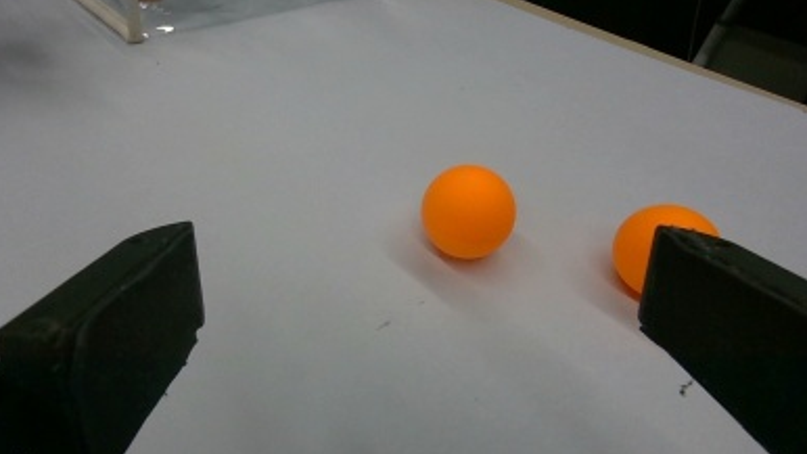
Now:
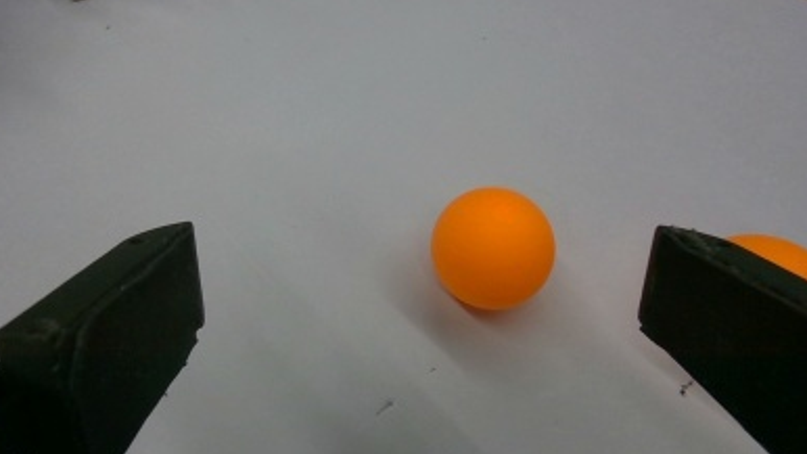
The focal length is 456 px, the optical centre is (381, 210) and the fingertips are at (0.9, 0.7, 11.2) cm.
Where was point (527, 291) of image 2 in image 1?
[496, 241]
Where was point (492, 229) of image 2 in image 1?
[467, 194]
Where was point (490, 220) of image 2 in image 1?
[466, 188]
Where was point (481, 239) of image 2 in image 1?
[459, 197]
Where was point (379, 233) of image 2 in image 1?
[377, 211]
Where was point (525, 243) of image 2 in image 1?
[493, 205]
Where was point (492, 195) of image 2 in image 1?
[467, 170]
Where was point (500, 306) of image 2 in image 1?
[474, 254]
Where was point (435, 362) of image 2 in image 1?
[424, 298]
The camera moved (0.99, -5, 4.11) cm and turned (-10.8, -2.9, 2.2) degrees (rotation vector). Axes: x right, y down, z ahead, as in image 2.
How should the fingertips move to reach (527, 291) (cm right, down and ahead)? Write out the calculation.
Match in image 1: (496, 241)
Lens distortion: small
Corrected for the turn = (496, 241) rotated by (10.8, 2.9, -2.2) degrees = (521, 150)
Disparity in y = 150 - 291 = -141 px
Pixels from centre = 150 - 210 = -60 px
Depth = (focal length · move down - pixels from centre · move ahead) / disparity = (456 · (-5) - (-60) · 4.11) / (-141) = (-2280 - (-246.6)) / (-141) = -2033.4 / (-141) = 14.4 cm
Right of the camera = (x - centre x) · depth / focal length = (527 - 381) · 14.4 / 456 = 4.6 cm
Down from the camera = (y - centre y) · depth / focal length = (291 - 210) · 14.4 / 456 = 2.6 cm
From the fingertips = (right, down, depth) - fingertips = (4.6, 2.6, 14.4) - (0.9, 0.7, 11.2) = (3.7, 1.9, 3.2) cm
Between the fingers? no
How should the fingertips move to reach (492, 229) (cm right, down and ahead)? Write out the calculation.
Match in image 1: (467, 194)
Lens distortion: small
Corrected for the turn = (467, 194) rotated by (10.8, 2.9, -2.2) degrees = (491, 102)
Disparity in y = 102 - 229 = -127 px
Pixels from centre = 102 - 210 = -108 px
Depth = (focal length · move down - pixels from centre · move ahead) / disparity = (456 · (-5) - (-108) · 4.11) / (-127) = (-2280 - (-443.88)) / (-127) = -1836.12 / (-127) = 14.5 cm
Right of the camera = (x - centre x) · depth / focal length = (492 - 381) · 14.5 / 456 = 3.5 cm
Down from the camera = (y - centre y) · depth / focal length = (229 - 210) · 14.5 / 456 = 0.6 cm
From the fingertips = (right, down, depth) - fingertips = (3.5, 0.6, 14.5) - (0.9, 0.7, 11.2) = (2.6, -0.1, 3.3) cm
Between the fingers? no
